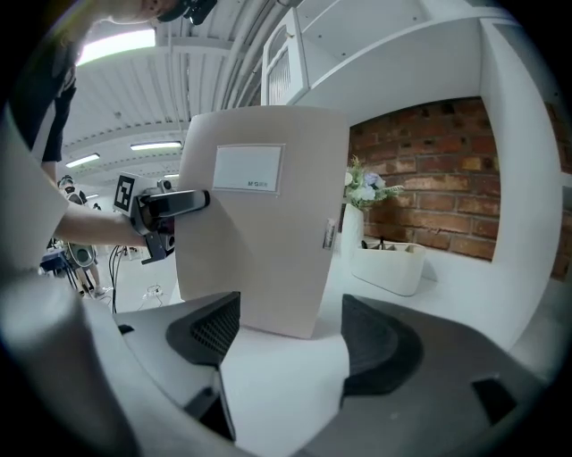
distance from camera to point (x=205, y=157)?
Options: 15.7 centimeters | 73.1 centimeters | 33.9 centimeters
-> 15.7 centimeters
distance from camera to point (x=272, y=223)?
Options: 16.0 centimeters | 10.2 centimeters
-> 16.0 centimeters
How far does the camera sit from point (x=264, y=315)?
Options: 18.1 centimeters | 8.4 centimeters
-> 18.1 centimeters
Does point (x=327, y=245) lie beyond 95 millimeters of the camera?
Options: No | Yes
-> Yes
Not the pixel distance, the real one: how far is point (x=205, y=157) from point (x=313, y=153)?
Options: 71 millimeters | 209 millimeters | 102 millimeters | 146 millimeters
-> 146 millimeters
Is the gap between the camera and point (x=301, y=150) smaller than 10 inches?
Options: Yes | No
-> Yes
